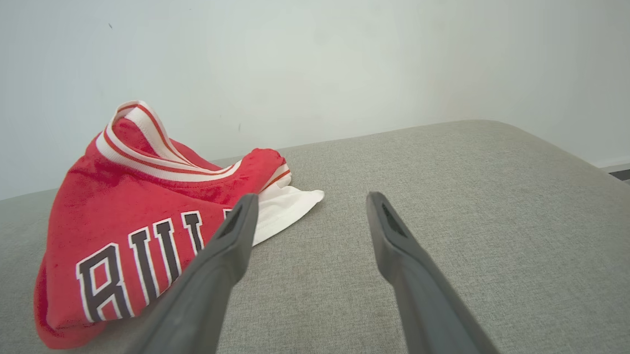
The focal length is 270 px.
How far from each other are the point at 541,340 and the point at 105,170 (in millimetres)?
321

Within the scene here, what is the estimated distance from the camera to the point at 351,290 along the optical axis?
19.7 centimetres

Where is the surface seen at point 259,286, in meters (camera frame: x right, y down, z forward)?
(-0.044, 0.088, 0.211)

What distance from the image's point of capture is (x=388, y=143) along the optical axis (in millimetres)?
413

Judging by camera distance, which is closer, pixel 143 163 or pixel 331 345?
pixel 331 345

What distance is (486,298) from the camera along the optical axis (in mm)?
176

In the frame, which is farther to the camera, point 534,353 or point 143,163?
point 143,163

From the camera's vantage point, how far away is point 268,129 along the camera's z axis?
636 millimetres

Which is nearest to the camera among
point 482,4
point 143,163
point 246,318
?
point 246,318

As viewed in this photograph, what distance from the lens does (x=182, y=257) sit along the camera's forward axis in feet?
0.616

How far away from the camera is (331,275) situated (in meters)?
0.210

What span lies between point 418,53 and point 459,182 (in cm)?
39.1

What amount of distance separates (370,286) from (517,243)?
12.7cm

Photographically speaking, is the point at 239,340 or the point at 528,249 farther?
the point at 528,249

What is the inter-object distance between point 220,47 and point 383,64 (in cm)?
33.7

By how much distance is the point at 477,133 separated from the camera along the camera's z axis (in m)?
0.406

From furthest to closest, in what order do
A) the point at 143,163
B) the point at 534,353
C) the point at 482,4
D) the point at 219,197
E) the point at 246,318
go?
the point at 482,4 → the point at 219,197 → the point at 143,163 → the point at 246,318 → the point at 534,353

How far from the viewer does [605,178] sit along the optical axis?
268 millimetres

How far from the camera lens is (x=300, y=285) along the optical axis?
0.678 feet

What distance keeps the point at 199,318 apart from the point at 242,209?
1.69 inches

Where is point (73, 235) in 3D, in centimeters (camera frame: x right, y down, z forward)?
(-16.7, 4.0, 18.2)

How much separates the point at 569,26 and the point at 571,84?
129 mm

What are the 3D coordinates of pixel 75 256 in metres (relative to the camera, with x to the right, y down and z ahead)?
(-0.159, 0.053, 0.174)
